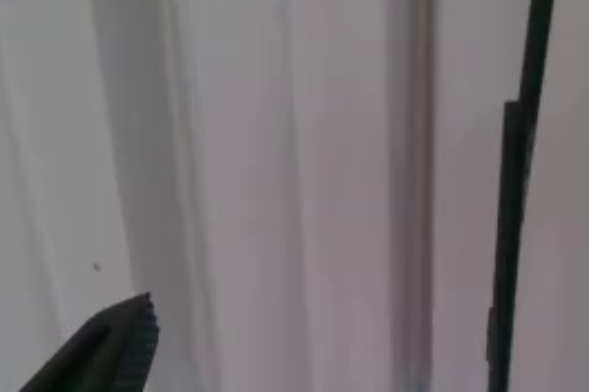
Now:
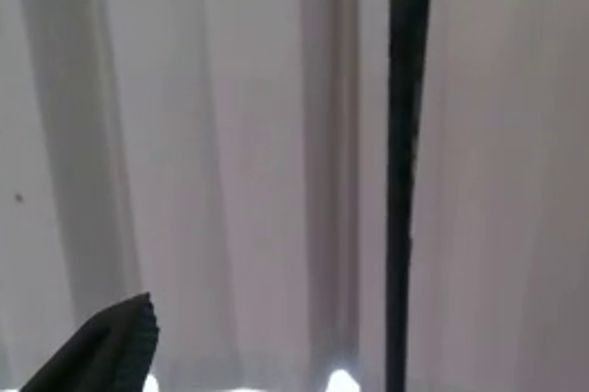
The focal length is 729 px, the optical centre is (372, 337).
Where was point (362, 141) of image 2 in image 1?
[445, 199]
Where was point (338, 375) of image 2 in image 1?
out of view
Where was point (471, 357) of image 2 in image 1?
out of view
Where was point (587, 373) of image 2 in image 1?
out of view
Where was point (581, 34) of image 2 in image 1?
out of view
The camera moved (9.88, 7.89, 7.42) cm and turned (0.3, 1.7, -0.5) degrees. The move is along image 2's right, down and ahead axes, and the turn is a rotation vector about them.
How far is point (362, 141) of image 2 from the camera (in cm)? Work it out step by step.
In image 1: (445, 199)
Lens distortion: small
With the camera's turn undone = (445, 199) rotated by (-0.3, -1.7, 0.5) degrees = (424, 204)
Disparity in y = 204 - 141 = 63 px
Pixels from centre = 204 - 337 = -133 px
Depth = (focal length * move down - pixels from centre * move ahead) / disparity = (729 * 7.89 - (-133) * 7.42) / 63 = (5751.81 - (-986.86)) / 63 = 6738.67 / 63 = 107.0 cm
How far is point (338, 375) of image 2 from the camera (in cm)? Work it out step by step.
In image 1: out of view, so can't triangulate
Depth by eye: about 130.2 cm
